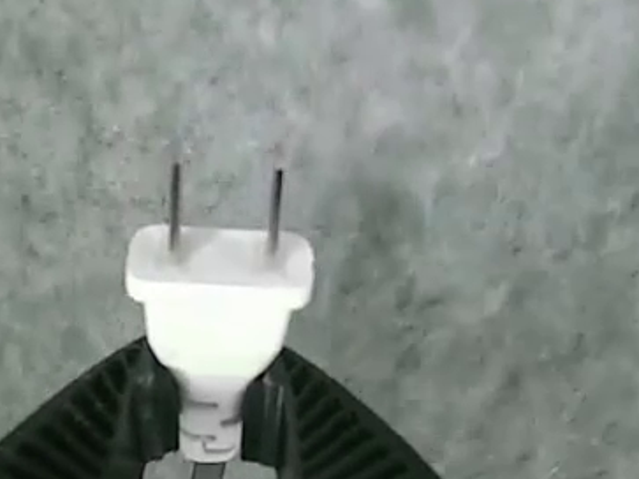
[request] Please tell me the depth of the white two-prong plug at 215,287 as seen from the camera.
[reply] From the viewpoint of this photo, the white two-prong plug at 215,287 is 11.0 centimetres away.
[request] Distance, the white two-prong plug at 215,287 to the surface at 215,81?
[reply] Straight-line distance, the white two-prong plug at 215,287 to the surface at 215,81: 6.5 centimetres.
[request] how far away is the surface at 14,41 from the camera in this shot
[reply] From the viewpoint of this photo, the surface at 14,41 is 15.3 centimetres away.
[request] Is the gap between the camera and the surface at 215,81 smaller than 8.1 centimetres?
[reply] no
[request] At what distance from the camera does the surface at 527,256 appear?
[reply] In this image, the depth of the surface at 527,256 is roughly 18.9 centimetres.
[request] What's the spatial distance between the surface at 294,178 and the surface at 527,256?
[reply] The estimated distance from the surface at 527,256 to the surface at 294,178 is 5.8 centimetres.
